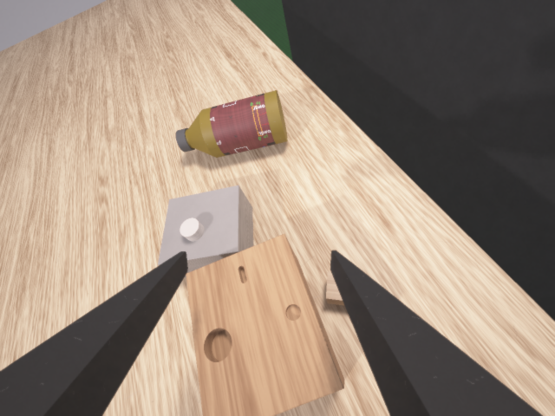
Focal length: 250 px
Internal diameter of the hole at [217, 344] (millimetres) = 20 millimetres
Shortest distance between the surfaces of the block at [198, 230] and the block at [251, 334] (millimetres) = 12 millimetres
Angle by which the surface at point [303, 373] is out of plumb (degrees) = 90 degrees
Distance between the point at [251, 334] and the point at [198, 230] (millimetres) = 110 millimetres
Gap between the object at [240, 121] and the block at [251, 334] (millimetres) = 151 millimetres
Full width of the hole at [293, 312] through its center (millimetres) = 10 millimetres
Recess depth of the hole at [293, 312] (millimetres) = 4 millimetres
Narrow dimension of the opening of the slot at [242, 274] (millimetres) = 5 millimetres
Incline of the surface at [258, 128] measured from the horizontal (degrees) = 64 degrees
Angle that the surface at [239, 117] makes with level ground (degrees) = 32 degrees
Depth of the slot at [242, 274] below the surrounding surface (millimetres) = 7 millimetres
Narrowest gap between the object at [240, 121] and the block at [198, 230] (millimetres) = 75 millimetres
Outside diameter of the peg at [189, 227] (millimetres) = 19 millimetres
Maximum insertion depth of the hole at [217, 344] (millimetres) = 12 millimetres
